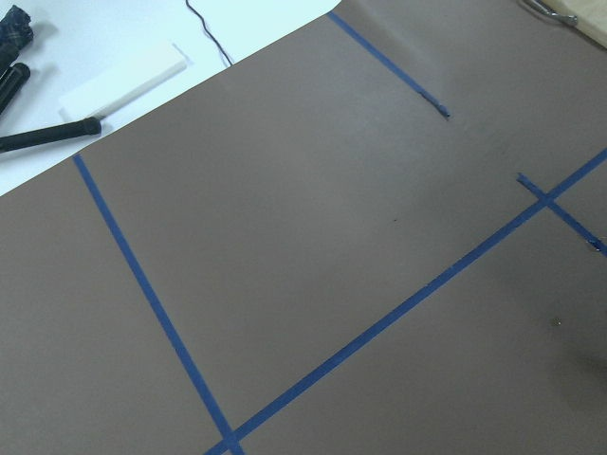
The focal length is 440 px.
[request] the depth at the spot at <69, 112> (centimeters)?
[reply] 71.6
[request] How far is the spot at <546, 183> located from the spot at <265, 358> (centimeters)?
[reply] 35.8
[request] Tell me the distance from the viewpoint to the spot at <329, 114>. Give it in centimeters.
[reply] 55.6
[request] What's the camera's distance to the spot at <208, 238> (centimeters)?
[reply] 49.2
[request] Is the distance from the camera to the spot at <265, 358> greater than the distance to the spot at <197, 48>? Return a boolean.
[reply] False
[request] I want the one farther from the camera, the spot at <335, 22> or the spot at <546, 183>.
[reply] spot at <335, 22>
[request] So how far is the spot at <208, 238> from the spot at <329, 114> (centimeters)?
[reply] 21.8
